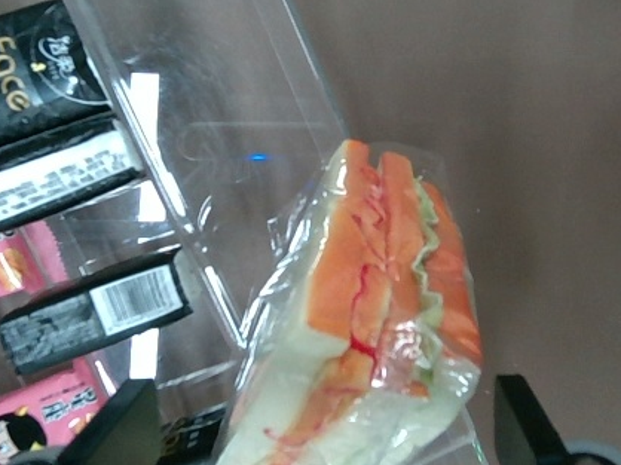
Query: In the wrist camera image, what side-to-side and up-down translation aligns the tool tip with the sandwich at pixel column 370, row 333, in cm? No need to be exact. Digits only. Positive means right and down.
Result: (1, -2)
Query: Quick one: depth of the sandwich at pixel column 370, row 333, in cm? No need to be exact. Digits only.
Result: 13
